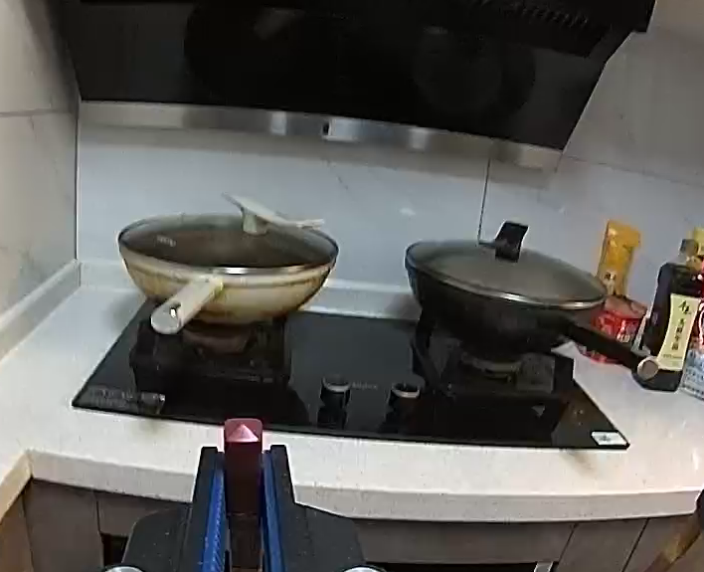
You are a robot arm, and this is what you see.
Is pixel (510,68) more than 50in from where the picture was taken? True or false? false
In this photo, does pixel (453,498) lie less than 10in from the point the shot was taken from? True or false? false
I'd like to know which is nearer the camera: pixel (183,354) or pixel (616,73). pixel (183,354)
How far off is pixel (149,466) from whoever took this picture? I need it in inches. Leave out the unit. 24.3
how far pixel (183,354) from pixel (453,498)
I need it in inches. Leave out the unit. 17.2
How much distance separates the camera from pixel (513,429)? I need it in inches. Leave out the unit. 31.8
